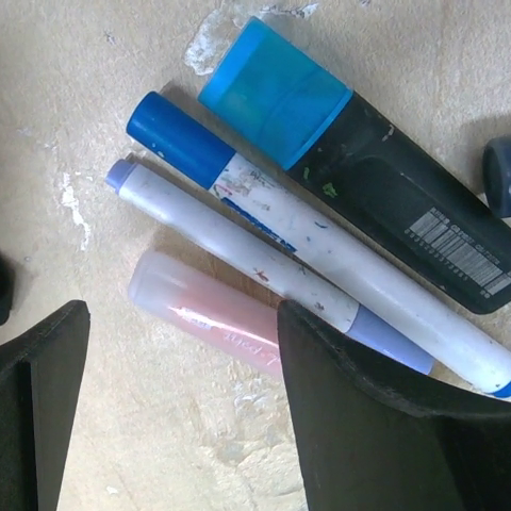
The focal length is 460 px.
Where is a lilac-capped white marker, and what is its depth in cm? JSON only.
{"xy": [240, 250], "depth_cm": 14.7}
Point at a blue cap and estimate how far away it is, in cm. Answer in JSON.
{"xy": [279, 94], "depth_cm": 11.9}
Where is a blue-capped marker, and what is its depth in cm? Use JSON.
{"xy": [324, 250], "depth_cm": 13.6}
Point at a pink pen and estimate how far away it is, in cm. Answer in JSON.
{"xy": [218, 315], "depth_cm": 15.5}
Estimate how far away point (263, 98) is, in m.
0.12
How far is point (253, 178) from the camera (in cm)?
13.3
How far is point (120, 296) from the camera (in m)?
0.18
